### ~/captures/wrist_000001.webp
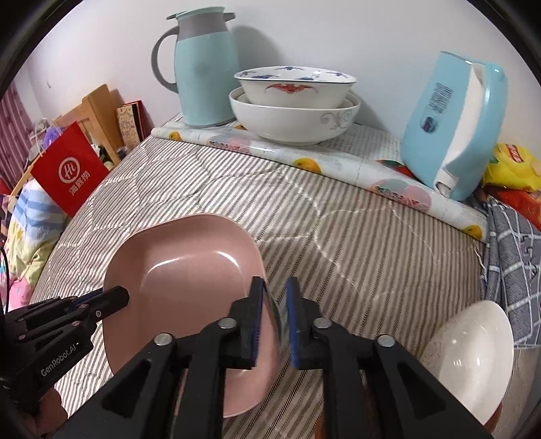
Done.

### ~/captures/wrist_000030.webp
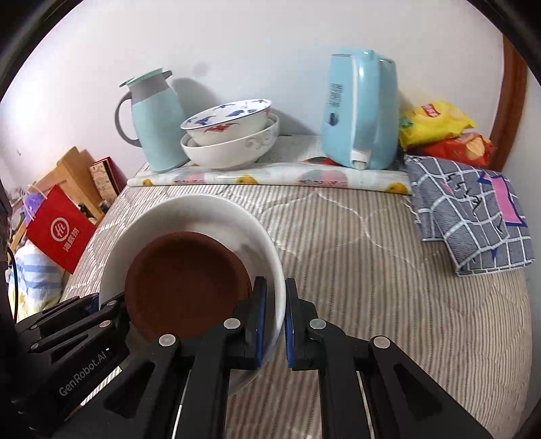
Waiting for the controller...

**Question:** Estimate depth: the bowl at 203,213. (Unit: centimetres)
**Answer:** 13.5

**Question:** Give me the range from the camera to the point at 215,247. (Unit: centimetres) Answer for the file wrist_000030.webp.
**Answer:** 11.7

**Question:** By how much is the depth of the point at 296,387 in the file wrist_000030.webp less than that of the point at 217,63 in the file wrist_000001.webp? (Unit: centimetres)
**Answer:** 9.4

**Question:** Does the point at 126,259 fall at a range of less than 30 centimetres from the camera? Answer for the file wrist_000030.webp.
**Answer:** yes

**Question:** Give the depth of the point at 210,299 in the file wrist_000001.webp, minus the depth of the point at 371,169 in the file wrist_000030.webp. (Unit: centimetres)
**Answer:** -16.3

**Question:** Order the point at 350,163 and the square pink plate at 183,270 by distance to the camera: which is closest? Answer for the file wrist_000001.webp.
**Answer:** square pink plate at 183,270

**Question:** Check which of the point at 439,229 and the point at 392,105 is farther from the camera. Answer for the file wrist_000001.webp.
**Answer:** point at 392,105

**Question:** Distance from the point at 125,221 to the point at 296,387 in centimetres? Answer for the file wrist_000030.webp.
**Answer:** 42.3

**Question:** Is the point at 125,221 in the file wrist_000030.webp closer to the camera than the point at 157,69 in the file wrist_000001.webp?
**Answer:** no

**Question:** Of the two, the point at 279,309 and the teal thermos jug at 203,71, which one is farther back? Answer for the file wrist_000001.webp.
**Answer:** teal thermos jug at 203,71

